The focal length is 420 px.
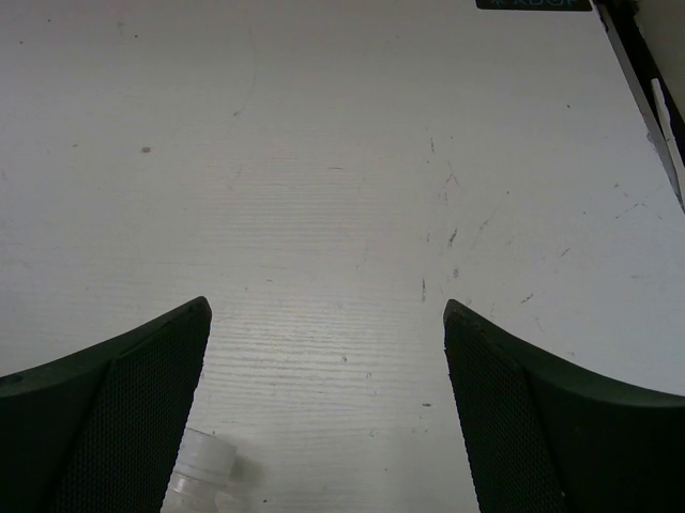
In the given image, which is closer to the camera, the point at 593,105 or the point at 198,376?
the point at 198,376

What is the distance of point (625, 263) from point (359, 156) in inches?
7.65

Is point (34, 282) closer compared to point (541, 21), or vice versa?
point (34, 282)

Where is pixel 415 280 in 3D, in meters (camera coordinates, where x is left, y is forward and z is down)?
(-0.046, 0.264, 0.011)

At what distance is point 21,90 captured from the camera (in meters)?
0.342

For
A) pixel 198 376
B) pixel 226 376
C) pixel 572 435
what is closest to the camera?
pixel 572 435

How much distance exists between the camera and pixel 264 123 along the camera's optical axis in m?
0.325

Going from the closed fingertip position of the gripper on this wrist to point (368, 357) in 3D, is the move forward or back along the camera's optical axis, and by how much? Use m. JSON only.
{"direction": "forward", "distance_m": 0.092}

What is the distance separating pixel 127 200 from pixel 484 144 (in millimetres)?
263

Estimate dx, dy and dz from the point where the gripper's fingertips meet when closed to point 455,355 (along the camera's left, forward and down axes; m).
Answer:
(-0.042, -0.018, 0.013)

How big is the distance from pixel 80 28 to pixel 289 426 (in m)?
0.401

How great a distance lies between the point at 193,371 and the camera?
13.4cm

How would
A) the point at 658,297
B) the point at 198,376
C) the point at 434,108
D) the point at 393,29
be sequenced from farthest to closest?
1. the point at 393,29
2. the point at 434,108
3. the point at 658,297
4. the point at 198,376

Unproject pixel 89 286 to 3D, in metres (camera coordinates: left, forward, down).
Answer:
(0.159, 0.261, 0.015)

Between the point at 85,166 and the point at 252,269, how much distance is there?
0.157m

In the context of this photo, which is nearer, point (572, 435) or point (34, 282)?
point (572, 435)

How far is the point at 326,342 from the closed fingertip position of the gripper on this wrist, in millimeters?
101

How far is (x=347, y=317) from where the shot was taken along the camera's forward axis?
25.3cm

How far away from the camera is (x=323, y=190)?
29.6 cm

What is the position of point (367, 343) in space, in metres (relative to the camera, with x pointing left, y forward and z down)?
(-0.014, 0.245, 0.047)

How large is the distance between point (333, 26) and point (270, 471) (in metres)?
0.366

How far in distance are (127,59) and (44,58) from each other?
7.3 cm

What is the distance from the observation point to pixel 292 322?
0.825 ft

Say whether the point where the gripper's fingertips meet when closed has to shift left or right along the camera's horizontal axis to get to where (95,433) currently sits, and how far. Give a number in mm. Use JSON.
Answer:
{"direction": "left", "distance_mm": 43}

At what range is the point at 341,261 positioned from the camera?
0.270 m

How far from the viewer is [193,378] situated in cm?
13.4

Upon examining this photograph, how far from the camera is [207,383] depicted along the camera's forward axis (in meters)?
0.234
